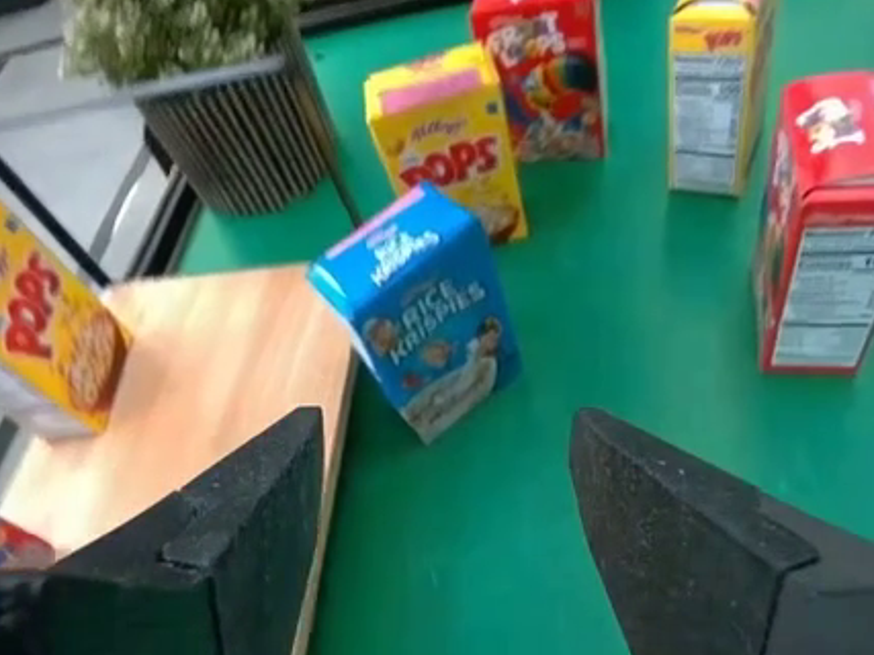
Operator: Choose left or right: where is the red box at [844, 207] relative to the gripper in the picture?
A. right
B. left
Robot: A
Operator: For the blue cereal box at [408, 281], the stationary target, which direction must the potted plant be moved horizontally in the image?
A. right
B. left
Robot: A
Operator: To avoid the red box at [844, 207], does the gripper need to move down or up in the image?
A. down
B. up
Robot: A
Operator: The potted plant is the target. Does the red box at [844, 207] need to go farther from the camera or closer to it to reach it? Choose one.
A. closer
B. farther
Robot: B
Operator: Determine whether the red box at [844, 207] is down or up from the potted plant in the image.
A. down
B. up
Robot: A
